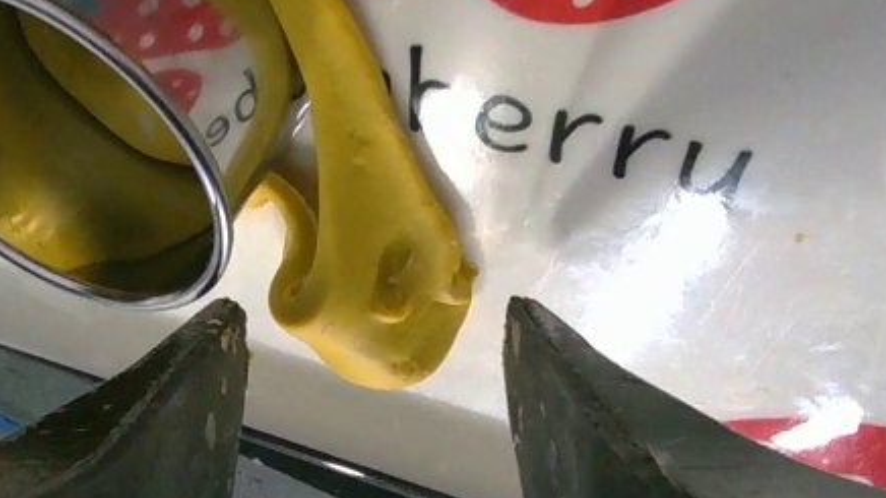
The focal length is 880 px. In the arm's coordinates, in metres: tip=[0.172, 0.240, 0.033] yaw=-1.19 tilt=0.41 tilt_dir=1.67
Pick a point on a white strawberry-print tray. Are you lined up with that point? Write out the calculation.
White strawberry-print tray: pixel (797, 29)
Spot straight below the gripper: (388, 289)
Error right in the picture ≈ 0.049 m
Error up in the picture ≈ 0.058 m
Picture right, in the arm's axes = (cos(yaw), sin(yaw)) = (cos(-1.19), sin(-1.19)) = (0.372, -0.928)
Picture up, in the arm's axes = (-sin(yaw), cos(yaw)) = (0.928, 0.372)
Move = error right * picture right + error up * picture up = 0.049 * (0.372, -0.928) + 0.058 * (0.928, 0.372) = (0.072, -0.024) m
New position = tip + move = (0.172, 0.240) + (0.072, -0.024) = (0.244, 0.216) m
Length of the move = sqrt(0.072^2 + (-0.024)^2) = 0.076 m
Lined up (within 0.02 m)? 0.076 >= 0.02, so no
